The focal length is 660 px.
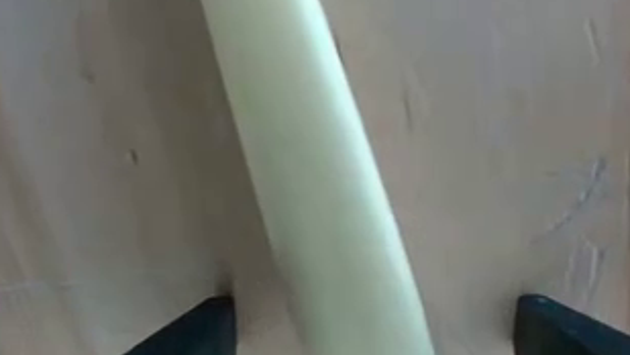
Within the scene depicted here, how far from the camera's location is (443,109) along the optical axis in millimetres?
93

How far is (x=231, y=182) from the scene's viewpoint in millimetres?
97

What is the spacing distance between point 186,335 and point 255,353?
0.87 inches

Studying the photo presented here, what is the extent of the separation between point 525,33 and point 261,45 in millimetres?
35

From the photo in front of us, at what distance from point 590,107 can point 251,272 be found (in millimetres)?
55

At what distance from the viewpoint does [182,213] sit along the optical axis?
0.098m

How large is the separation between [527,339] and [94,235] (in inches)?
2.65

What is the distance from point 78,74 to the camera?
0.092 meters

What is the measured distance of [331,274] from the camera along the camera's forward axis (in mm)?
92

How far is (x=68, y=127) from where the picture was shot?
94 millimetres

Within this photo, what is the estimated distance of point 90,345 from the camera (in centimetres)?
10.6

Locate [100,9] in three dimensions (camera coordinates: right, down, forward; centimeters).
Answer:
(-2.8, -2.2, 8.9)

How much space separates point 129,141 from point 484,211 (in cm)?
5.2

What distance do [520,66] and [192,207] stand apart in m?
0.050

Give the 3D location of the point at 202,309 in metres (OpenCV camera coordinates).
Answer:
(-0.016, 0.019, 0.097)

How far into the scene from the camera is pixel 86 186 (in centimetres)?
9.7

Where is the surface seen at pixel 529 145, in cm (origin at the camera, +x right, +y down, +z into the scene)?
(3.0, -0.4, 9.4)

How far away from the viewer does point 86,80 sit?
0.303 feet
